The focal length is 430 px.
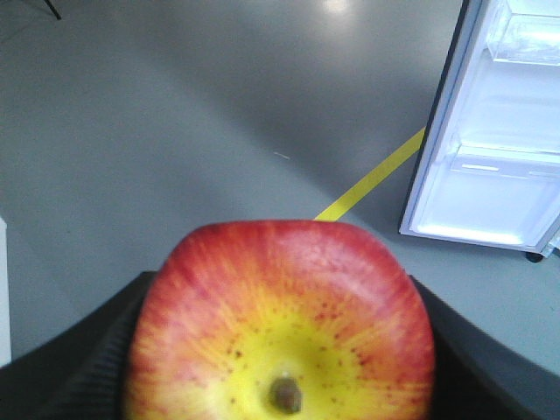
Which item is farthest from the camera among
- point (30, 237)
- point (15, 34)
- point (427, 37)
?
point (15, 34)

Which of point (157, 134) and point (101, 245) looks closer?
point (101, 245)

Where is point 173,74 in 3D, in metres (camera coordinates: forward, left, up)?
(1.906, 0.462, 0.530)

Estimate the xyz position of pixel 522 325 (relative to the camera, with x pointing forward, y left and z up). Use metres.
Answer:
(1.119, -0.622, -0.331)

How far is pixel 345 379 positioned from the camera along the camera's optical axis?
0.284 ft

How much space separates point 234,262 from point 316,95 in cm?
173.3

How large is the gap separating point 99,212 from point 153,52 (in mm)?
949

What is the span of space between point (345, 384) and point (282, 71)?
1893mm

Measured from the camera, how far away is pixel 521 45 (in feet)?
2.293

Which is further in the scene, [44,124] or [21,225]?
[44,124]

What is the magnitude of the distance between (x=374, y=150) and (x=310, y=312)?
4.946 feet

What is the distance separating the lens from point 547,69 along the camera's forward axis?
0.787m

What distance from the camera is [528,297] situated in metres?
1.168

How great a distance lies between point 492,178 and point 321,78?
39.15 inches

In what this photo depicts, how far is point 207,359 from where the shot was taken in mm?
84

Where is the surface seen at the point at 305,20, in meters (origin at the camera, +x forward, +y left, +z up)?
(2.155, -0.131, 0.868)

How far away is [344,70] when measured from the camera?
187.2 centimetres

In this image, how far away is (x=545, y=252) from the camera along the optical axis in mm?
1207

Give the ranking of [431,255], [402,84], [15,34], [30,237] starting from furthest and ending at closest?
[15,34] > [402,84] > [30,237] > [431,255]

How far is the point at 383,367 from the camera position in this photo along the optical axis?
0.086 meters

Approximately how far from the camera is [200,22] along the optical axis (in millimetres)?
2190

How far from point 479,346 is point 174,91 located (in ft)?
6.120
